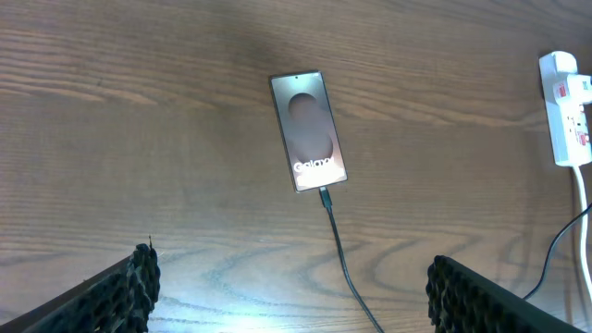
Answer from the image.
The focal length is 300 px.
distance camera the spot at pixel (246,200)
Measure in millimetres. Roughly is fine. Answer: ~392 millimetres.
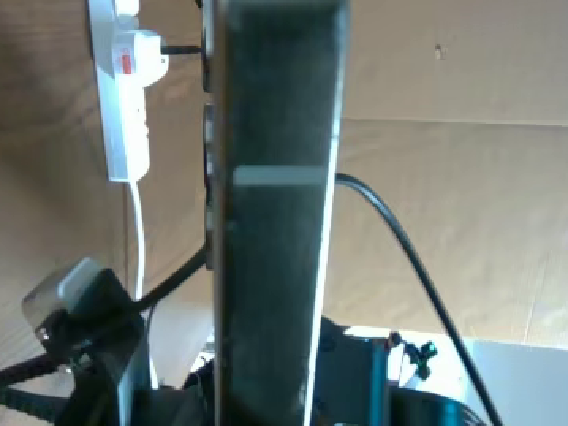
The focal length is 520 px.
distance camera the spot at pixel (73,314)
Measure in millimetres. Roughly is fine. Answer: ~233 millimetres.
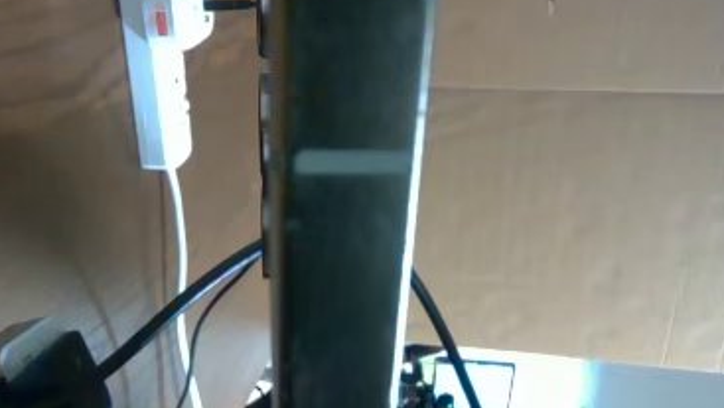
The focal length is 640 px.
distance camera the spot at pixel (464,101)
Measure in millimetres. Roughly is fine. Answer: ~905 millimetres.
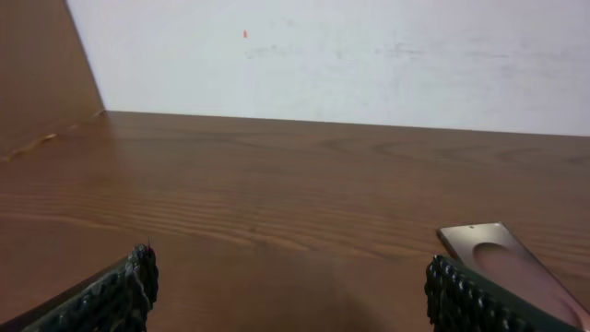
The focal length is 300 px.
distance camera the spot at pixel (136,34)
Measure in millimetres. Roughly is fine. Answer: ~599 millimetres.
